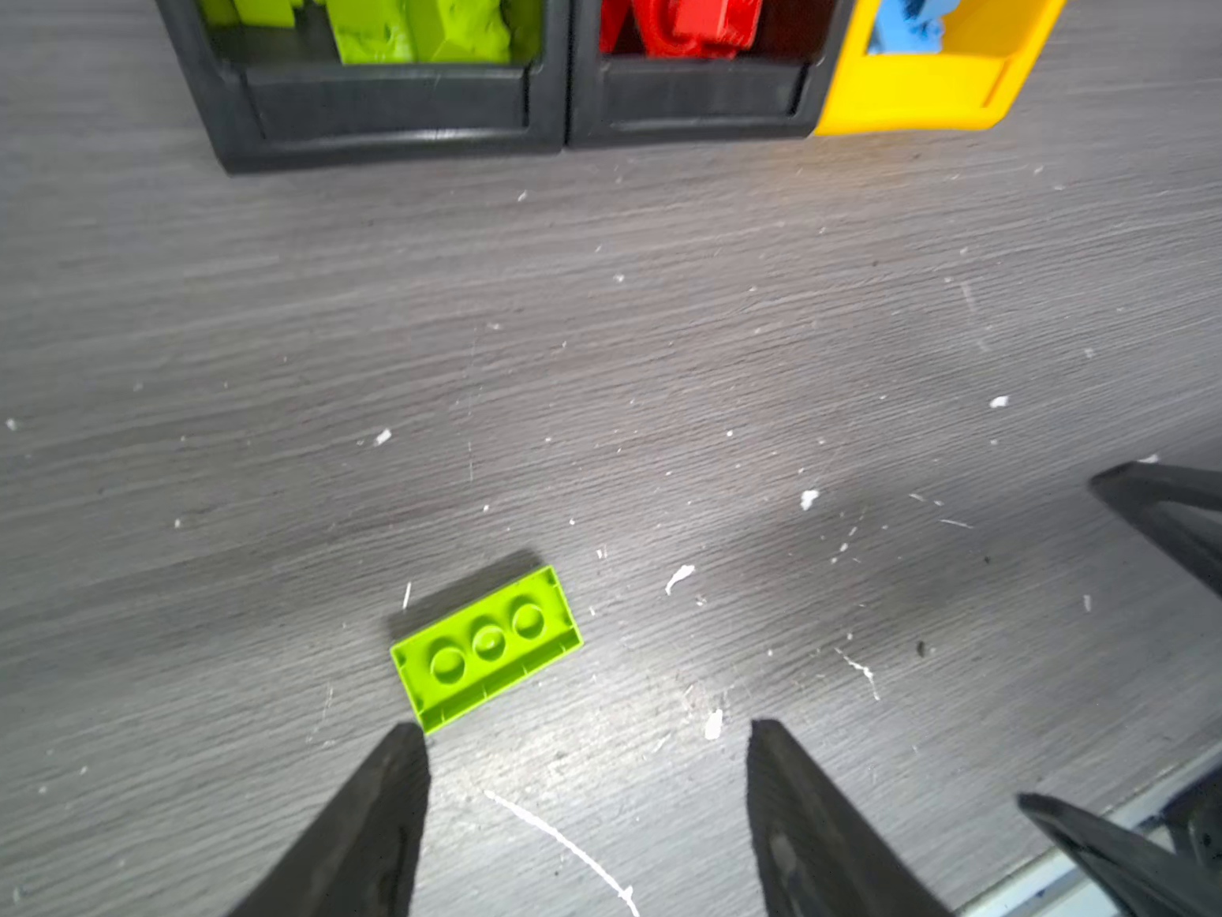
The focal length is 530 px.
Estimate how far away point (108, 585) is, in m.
0.177
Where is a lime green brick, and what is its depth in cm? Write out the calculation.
Location: (375, 44)
Endpoints: (333, 32), (410, 30)
Size in the image = sqrt((410 - 333)^2 + (32 - 30)^2) = 77 px
True size: about 3.0 cm
Distance = focal length * true size / size in the image = 530 * 3.0 / 77 = 20.6 cm
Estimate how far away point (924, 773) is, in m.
0.252
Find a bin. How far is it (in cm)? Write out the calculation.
Location: (291, 110)
Endpoints: (188, 86), (566, 86)
Size in the image = 566 - 188 = 378 px
True size: about 11.9 cm
Distance = focal length * true size / size in the image = 530 * 11.9 / 378 = 16.7 cm
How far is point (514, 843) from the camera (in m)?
0.202
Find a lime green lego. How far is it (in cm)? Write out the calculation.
Location: (512, 633)
Endpoints: (407, 691), (568, 607)
Size in the image = sqrt((568 - 407)^2 + (691 - 607)^2) = 182 px
True size: about 6.4 cm
Distance = focal length * true size / size in the image = 530 * 6.4 / 182 = 18.6 cm
